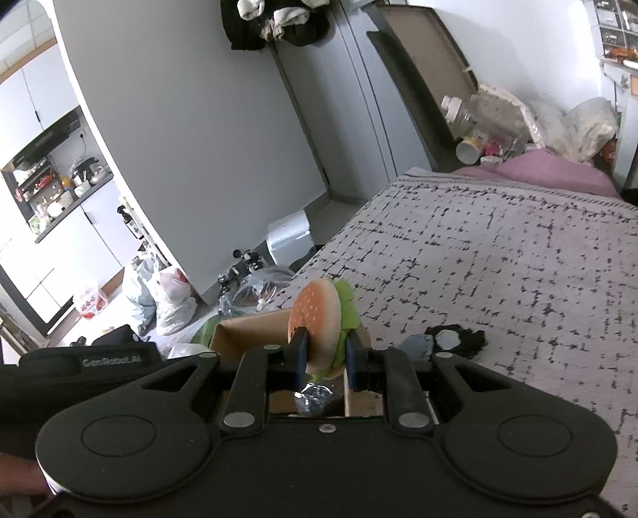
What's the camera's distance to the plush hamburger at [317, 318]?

around 133 mm

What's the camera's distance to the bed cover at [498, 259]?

around 356 mm

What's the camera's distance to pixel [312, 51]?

around 1102 mm

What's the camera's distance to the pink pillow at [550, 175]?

around 443 mm

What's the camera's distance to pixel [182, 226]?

around 1182 mm

